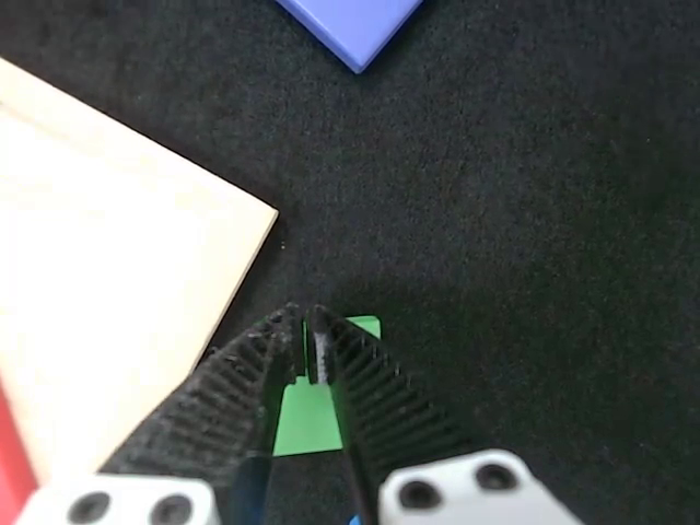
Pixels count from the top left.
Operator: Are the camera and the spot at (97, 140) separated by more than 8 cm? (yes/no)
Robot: yes
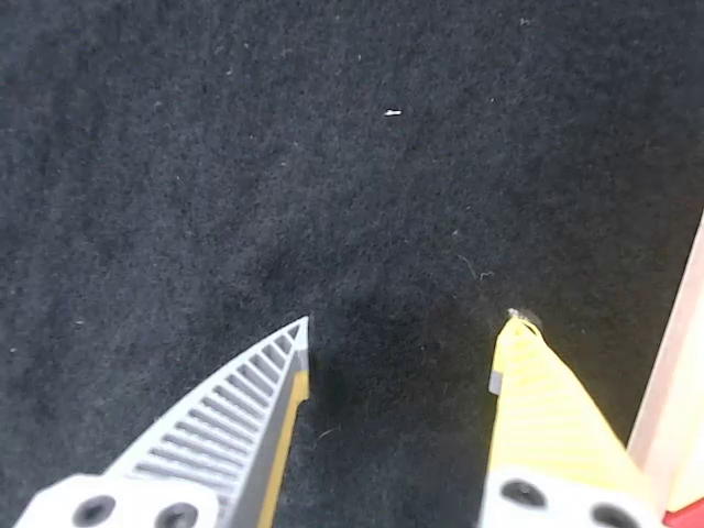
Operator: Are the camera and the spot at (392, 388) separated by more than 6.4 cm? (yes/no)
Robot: yes
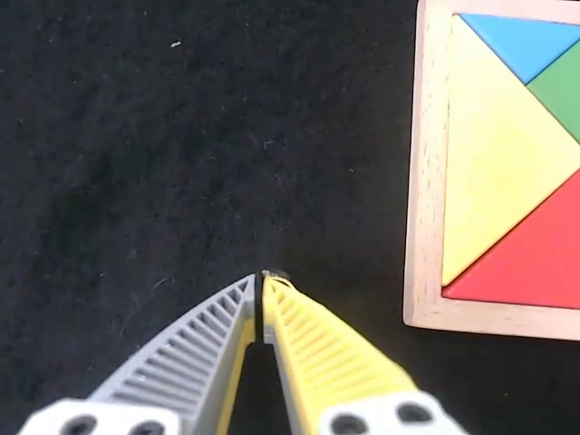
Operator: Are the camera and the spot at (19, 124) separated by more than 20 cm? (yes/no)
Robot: no
